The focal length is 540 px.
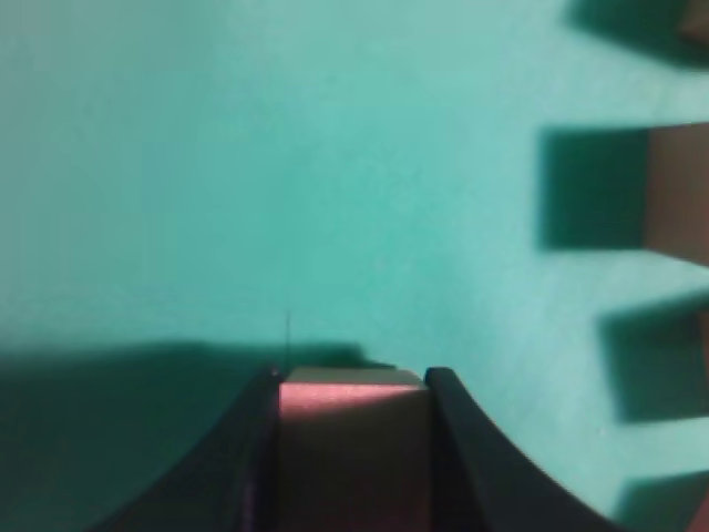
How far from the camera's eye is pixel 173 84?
0.432 ft

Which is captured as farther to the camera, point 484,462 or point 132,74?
point 132,74

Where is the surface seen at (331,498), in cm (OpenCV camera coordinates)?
(-0.5, 4.7, 10.2)

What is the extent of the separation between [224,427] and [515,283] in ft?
0.264

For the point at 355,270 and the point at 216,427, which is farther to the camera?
the point at 355,270

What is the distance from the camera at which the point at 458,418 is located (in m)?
0.099

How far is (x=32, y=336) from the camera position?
0.139 m

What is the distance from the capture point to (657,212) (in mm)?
130

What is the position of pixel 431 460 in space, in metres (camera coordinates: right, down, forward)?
(0.014, 0.041, 0.104)

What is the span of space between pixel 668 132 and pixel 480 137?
42 mm

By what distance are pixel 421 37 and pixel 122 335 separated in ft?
0.345

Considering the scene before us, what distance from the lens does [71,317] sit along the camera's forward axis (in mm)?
139

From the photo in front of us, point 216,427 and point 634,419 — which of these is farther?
point 634,419

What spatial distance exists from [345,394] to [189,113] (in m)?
0.077

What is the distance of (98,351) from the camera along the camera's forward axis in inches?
5.52

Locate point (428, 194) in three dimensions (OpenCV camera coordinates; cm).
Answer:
(1.8, -1.3, 13.6)

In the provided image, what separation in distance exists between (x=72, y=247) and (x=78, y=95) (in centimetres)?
3.7

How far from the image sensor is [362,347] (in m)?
0.141

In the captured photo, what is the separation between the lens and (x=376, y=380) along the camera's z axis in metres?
0.113

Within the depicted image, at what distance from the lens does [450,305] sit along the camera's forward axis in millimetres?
140

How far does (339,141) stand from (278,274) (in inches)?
1.45
